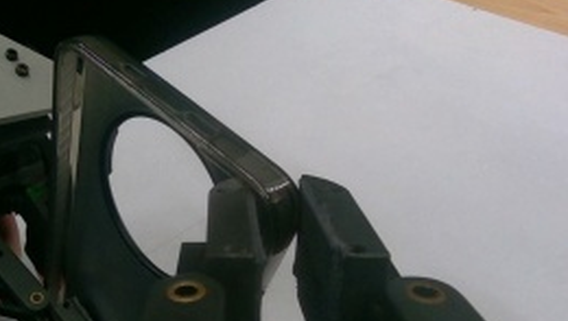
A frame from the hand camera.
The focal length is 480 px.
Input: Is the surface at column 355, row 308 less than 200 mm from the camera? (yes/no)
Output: Yes
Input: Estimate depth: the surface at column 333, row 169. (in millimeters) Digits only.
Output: 354
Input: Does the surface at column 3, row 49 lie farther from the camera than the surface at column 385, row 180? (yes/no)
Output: No
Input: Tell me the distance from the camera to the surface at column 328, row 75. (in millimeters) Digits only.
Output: 443
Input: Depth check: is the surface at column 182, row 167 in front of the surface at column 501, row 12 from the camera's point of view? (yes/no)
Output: Yes
